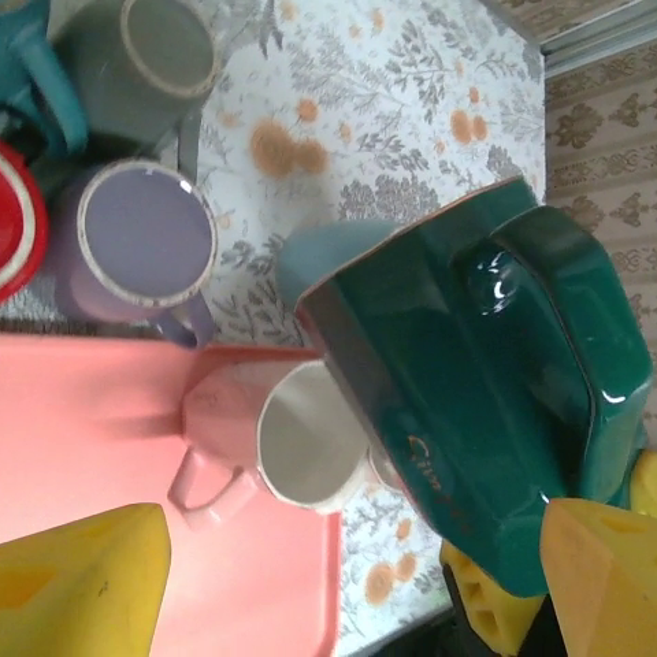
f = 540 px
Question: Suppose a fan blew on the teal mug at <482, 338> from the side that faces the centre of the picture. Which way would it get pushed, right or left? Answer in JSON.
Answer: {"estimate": "right"}

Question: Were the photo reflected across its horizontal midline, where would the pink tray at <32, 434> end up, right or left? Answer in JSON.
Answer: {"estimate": "left"}

